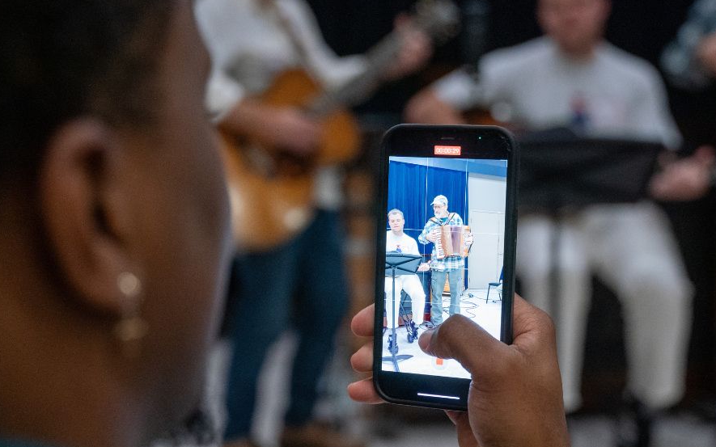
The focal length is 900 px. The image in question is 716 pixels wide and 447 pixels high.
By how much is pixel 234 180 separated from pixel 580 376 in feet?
4.36

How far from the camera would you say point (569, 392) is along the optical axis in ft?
8.11

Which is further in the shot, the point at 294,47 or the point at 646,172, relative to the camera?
the point at 294,47

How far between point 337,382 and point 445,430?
1.33ft

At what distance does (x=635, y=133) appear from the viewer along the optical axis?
278cm

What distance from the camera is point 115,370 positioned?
1.45 feet

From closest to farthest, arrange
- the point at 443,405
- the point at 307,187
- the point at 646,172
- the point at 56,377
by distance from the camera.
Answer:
the point at 56,377, the point at 443,405, the point at 646,172, the point at 307,187

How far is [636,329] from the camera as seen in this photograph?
8.67 ft

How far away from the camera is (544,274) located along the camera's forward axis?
2.56m

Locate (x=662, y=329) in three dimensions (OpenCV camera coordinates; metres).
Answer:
(0.88, 0.31, 2.58)

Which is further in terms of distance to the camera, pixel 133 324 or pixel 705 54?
pixel 705 54

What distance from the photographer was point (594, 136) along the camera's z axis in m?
2.27

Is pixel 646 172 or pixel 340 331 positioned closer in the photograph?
pixel 646 172

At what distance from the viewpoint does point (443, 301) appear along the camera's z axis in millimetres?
814

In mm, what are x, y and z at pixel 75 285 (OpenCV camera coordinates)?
(-126, 28, 407)

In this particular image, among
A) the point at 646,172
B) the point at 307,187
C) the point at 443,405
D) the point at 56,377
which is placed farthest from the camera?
the point at 307,187

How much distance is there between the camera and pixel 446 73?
4027 mm

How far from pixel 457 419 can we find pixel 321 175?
6.31 ft

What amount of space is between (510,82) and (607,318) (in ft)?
2.79

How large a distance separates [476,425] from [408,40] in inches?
86.1

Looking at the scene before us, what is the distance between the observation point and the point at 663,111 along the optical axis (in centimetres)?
291

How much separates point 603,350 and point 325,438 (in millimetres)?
976

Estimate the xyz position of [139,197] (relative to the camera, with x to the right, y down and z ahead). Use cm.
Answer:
(-10, -1, 43)
